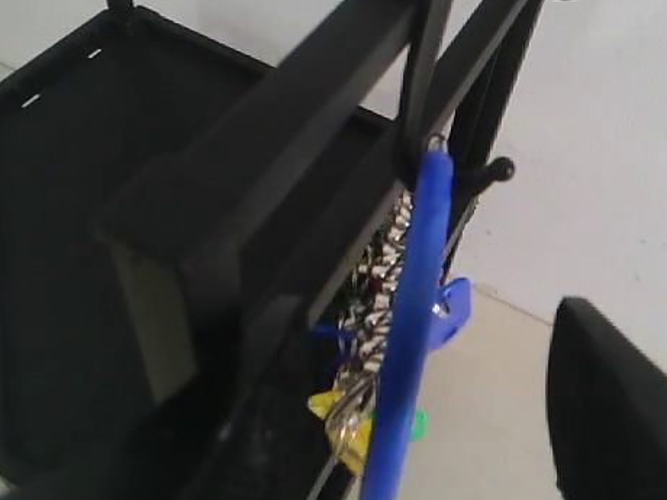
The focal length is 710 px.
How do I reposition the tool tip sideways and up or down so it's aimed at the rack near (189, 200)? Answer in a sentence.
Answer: Move 2.9 centimetres to the left and 3.8 centimetres up to align with the rack.
